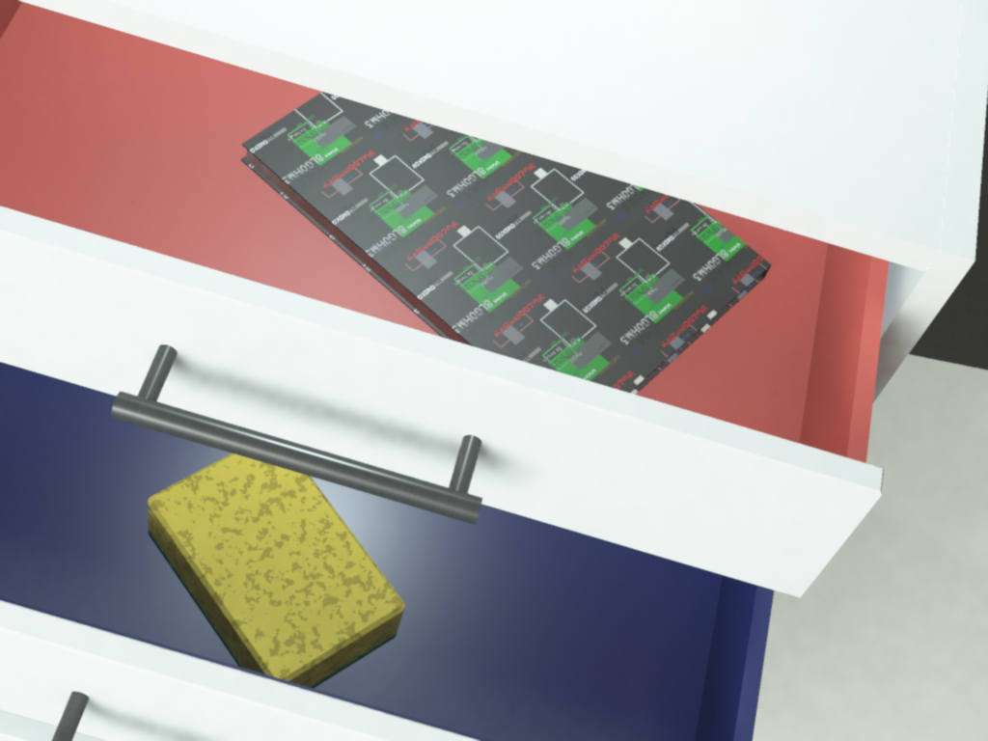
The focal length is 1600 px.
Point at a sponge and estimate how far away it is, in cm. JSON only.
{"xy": [274, 569], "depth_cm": 72.3}
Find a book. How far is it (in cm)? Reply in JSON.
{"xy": [508, 240], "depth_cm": 73.5}
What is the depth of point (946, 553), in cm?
125.4
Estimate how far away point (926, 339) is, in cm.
237.0
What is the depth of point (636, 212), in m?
0.758
